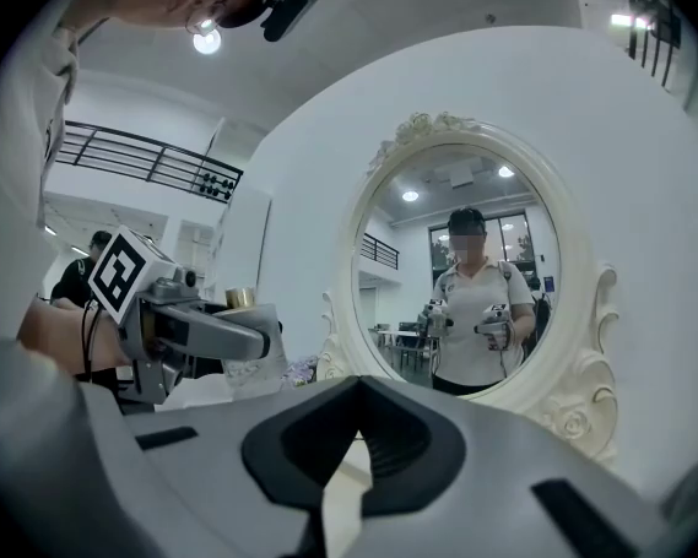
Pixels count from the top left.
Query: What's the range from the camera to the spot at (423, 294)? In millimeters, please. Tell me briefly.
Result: Somewhere near 368 mm.
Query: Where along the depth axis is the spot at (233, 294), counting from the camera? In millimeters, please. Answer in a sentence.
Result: I'd estimate 165 mm.
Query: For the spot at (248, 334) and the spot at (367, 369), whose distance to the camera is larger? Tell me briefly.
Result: Looks like the spot at (367, 369).
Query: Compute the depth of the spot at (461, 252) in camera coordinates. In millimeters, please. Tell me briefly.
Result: 327 mm, roughly.
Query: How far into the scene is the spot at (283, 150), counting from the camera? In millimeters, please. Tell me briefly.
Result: Estimated at 1271 mm.
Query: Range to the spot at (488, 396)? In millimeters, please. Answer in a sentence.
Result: The depth is 222 mm.
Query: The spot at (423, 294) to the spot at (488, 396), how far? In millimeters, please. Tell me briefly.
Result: Close to 225 mm.
